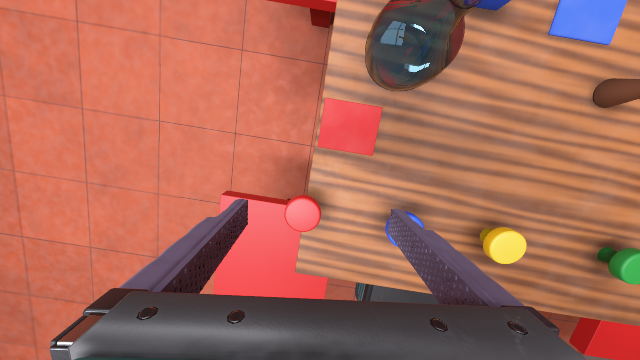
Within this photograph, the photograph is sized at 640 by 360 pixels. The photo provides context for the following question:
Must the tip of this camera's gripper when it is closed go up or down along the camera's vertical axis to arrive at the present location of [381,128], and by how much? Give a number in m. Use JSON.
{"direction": "up", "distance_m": 0.114}

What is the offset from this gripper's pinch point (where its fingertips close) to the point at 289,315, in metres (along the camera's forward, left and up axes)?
(-0.141, 0.008, -0.006)

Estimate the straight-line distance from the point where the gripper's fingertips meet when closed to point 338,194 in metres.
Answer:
0.175

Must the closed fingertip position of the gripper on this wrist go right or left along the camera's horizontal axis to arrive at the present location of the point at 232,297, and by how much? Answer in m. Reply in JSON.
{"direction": "left", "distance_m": 0.027}

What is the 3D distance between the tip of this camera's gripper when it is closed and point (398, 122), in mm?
227

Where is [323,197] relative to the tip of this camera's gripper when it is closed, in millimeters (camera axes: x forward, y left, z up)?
(173, -6, 4)

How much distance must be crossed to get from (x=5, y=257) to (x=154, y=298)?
85.45 inches

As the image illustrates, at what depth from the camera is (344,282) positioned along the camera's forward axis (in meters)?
1.283

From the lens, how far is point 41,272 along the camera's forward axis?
130.3cm

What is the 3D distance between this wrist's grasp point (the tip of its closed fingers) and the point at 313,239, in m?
0.203

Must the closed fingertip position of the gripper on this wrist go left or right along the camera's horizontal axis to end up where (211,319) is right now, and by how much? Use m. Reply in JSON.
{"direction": "left", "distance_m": 0.029}

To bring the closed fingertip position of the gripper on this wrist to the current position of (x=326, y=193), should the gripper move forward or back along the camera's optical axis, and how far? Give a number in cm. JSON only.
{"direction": "forward", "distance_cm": 17.2}

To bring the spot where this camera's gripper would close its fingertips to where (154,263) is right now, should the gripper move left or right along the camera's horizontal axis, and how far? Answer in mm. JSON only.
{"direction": "left", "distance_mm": 74}

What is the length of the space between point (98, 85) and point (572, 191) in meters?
1.709

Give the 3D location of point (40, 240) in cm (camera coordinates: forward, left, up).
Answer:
(126.0, 156.5, -33.9)

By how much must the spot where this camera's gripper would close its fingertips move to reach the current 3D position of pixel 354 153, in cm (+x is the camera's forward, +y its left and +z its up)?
(15.7, -5.6, 7.6)

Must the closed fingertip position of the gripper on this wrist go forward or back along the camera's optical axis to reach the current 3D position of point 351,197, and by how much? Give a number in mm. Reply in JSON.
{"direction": "forward", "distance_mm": 173}

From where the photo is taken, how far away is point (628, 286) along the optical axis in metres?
0.404

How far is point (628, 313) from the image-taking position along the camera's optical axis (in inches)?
16.36

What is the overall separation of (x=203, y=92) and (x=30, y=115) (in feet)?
2.901
